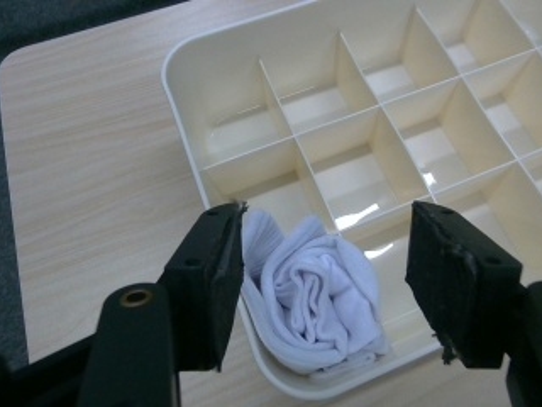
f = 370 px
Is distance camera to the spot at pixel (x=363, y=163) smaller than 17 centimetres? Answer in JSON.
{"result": false}

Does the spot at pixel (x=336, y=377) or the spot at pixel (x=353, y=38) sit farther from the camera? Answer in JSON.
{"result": "spot at pixel (x=353, y=38)"}

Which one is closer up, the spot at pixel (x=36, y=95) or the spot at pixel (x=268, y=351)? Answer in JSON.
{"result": "spot at pixel (x=268, y=351)"}

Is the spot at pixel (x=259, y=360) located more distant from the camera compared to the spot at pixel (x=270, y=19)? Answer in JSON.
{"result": false}

